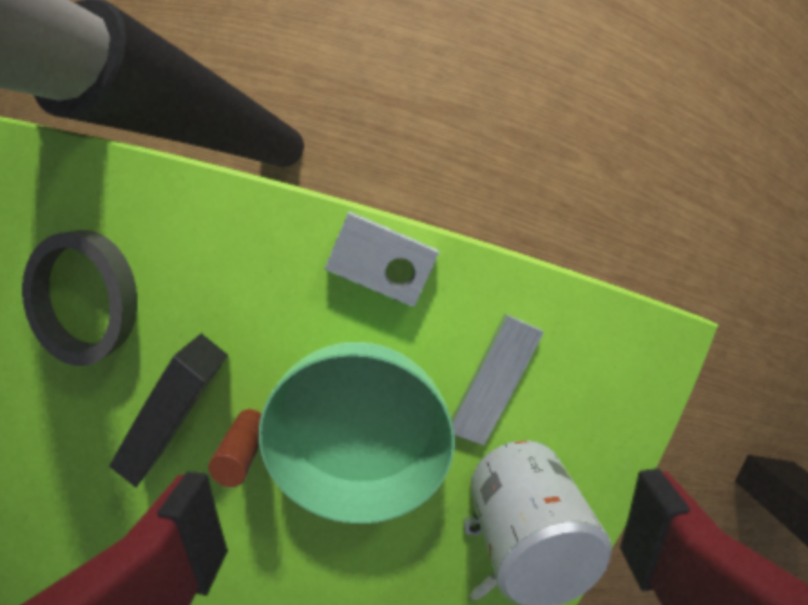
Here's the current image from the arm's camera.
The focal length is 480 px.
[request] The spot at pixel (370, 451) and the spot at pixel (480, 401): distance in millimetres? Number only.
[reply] 88
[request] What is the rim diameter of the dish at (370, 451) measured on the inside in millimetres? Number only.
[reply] 121
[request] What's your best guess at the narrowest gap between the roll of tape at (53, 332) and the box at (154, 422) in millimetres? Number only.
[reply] 45
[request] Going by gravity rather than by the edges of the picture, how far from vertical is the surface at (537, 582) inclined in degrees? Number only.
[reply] 90
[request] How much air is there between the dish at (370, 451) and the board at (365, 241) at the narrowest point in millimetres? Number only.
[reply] 30
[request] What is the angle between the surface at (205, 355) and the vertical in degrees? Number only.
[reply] 0
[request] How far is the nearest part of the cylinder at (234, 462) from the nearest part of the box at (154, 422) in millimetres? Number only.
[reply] 30
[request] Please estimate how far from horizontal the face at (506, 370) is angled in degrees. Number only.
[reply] 0
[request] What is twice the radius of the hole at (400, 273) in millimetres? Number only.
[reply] 19
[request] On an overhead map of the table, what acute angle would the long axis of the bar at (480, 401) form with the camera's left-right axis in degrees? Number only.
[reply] 66
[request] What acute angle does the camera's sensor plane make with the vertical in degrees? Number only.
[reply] 77
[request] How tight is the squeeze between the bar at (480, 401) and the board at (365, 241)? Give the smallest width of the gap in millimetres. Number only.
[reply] 61
